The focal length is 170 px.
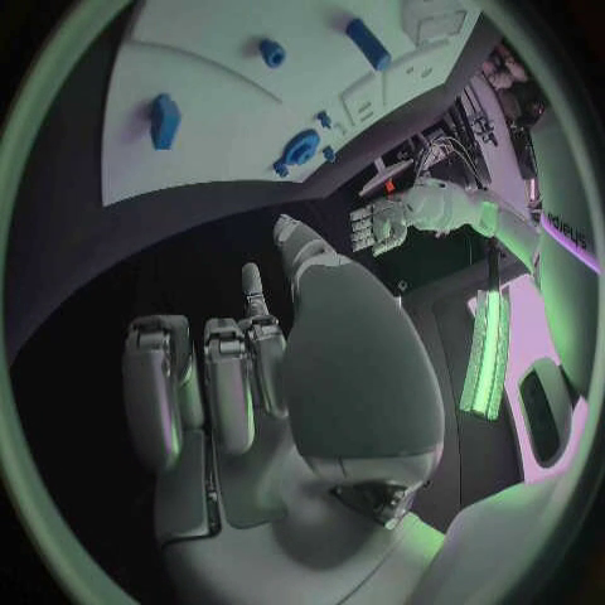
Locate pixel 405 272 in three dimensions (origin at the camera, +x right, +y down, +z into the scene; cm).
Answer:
(187.6, -41.5, 262.0)

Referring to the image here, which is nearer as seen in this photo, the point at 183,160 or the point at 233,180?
the point at 183,160

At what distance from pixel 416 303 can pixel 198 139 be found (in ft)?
10.357

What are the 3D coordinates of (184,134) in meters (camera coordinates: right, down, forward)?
(-0.089, -0.106, 0.090)

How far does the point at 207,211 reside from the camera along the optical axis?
0.239 m

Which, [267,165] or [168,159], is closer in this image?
[168,159]

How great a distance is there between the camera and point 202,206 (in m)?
0.216

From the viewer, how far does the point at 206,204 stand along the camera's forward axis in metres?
0.220

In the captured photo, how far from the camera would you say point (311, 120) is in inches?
6.82

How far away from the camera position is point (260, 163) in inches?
8.14

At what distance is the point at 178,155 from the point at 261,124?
0.285 feet

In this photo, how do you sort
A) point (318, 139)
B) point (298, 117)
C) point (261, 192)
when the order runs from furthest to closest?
point (261, 192) > point (318, 139) > point (298, 117)

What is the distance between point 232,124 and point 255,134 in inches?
1.50

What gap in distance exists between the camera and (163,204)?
0.146 meters

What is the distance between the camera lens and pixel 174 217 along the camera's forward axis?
0.184 metres

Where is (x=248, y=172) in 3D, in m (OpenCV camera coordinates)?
(-0.071, -0.149, 0.209)

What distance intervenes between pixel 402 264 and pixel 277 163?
3.009m

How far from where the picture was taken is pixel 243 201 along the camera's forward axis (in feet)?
0.993

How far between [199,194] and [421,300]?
3.144 metres

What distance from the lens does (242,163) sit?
0.182 meters

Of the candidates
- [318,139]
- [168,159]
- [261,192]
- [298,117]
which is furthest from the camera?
[261,192]

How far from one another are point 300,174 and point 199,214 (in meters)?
0.224

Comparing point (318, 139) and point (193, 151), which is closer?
point (193, 151)
